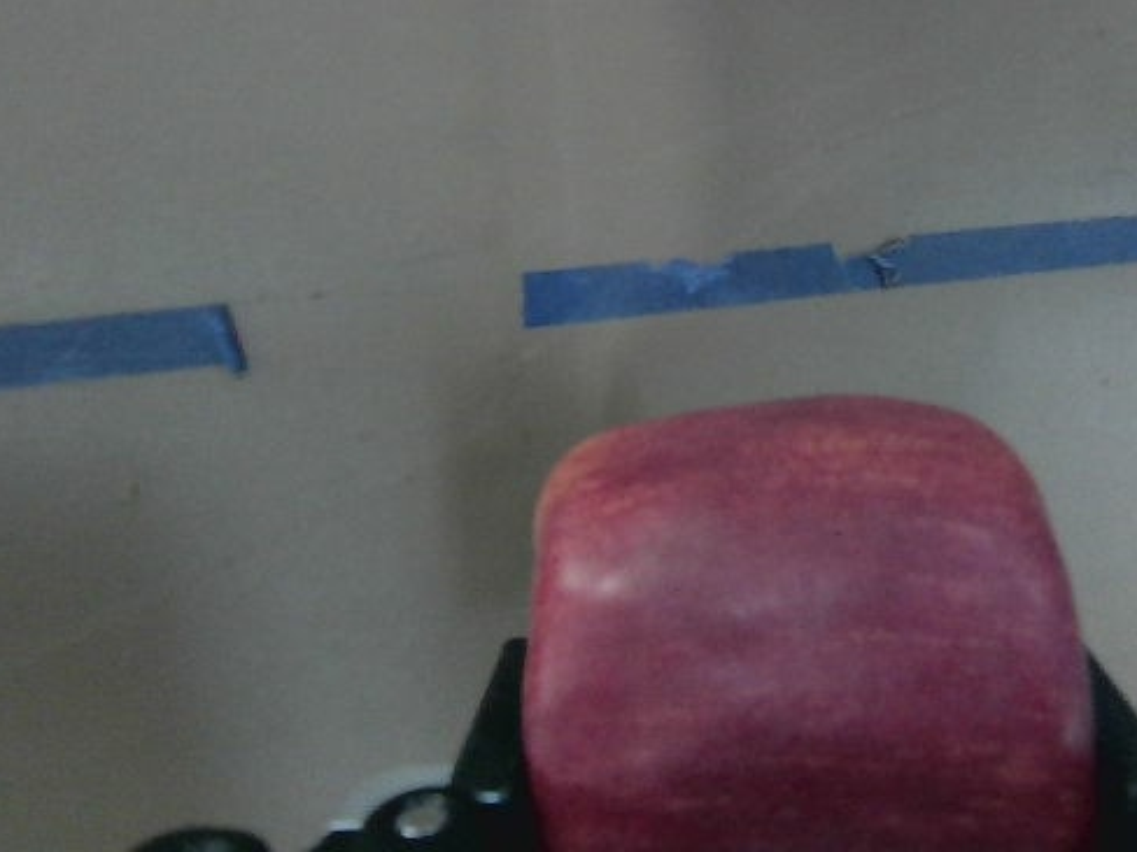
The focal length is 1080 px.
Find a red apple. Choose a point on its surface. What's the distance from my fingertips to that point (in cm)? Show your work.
Where the fingertips would meet: pixel (789, 684), depth: about 16.0 cm
Red apple: pixel (804, 643), depth: about 13.4 cm
Ahead = object depth - fingertip depth = 13.4 - 16.0 = -2.6 cm
Right of the fingertips: about 0.0 cm
Down from the fingertips: about -1.4 cm
Straight-line distance = sqrt(ahead^2 + right^2 + down^2) = sqrt((-2.6)^2 + 0.0^2 + (-1.4)^2) = 3.0 cm
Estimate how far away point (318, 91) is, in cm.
18.1
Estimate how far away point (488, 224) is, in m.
0.191
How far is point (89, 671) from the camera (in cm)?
18.0
